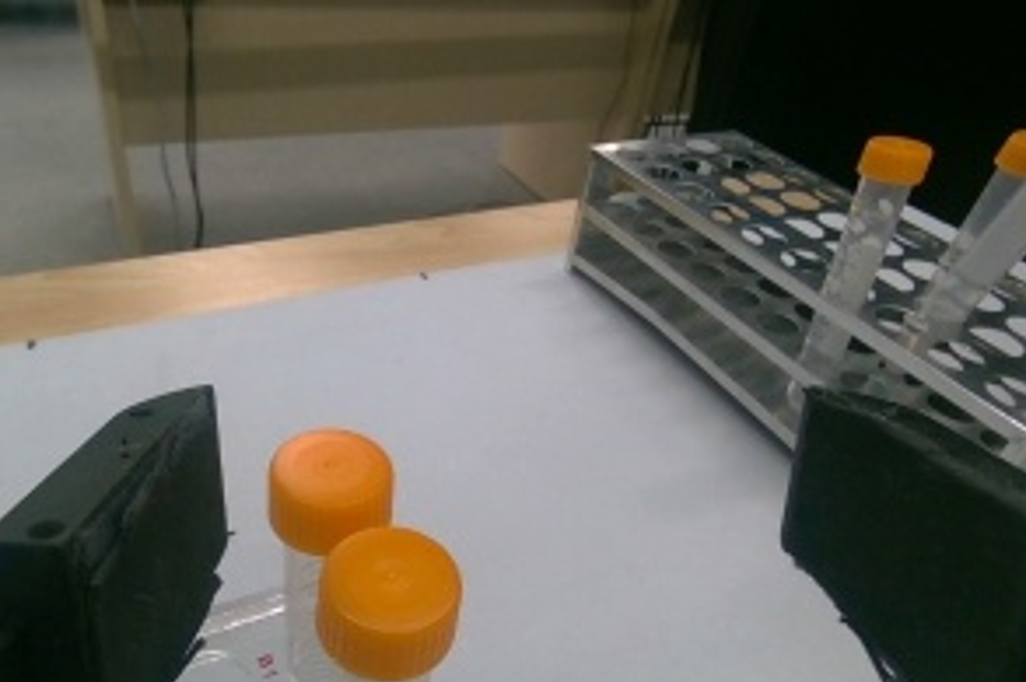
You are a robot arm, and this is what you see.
the orange cap at pixel x=386, y=582 measured width: 2 cm
the orange cap at pixel x=386, y=582 camera range: 11 cm
